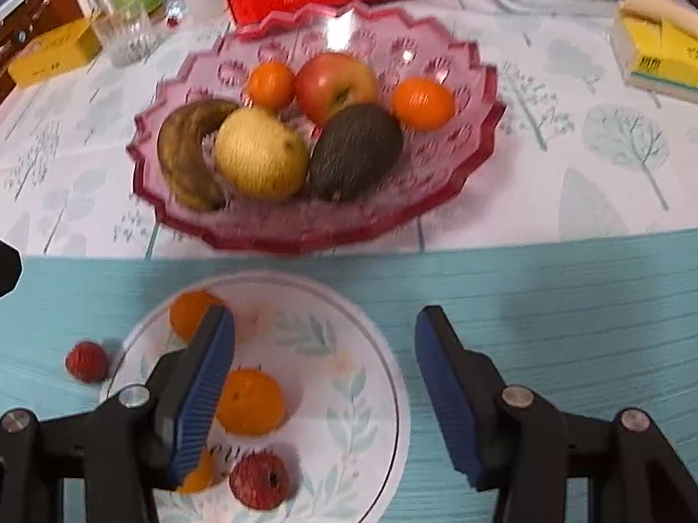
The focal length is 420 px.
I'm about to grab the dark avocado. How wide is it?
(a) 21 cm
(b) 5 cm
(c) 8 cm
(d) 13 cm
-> (b) 5 cm
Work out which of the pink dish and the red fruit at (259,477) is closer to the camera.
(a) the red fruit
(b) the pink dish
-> (a) the red fruit
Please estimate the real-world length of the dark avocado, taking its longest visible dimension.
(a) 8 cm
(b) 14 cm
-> (a) 8 cm
